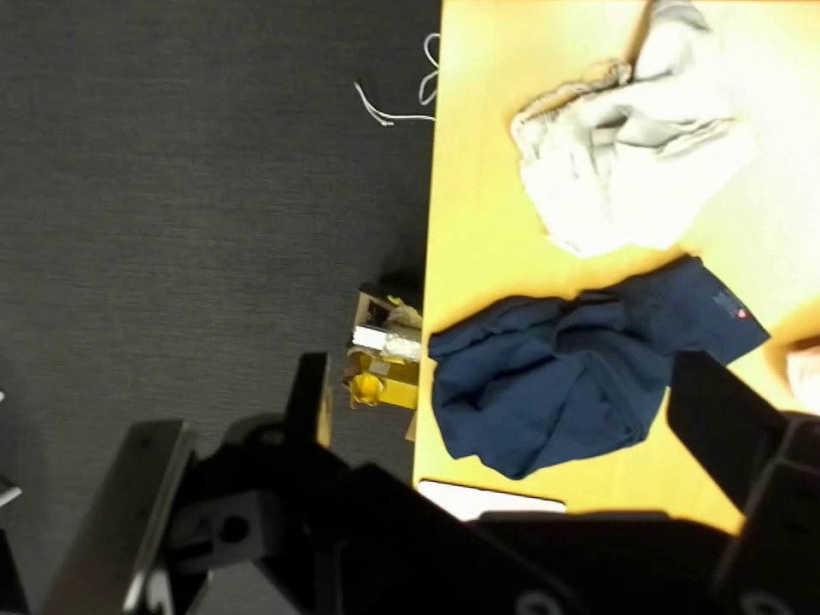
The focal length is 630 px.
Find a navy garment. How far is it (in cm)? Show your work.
Pixel: (571, 366)
Edges: (434, 412), (754, 317)
Size in the image = √((754 - 434)² + (412 - 317)²) = 334 px
Physical size ≈ 37.7 cm
Depth = focal length · physical size / size in the image = 630 · 37.7 / 334 = 71.1 cm
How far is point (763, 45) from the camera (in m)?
0.60
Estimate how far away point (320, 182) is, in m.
1.51
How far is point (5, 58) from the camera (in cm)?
149.5
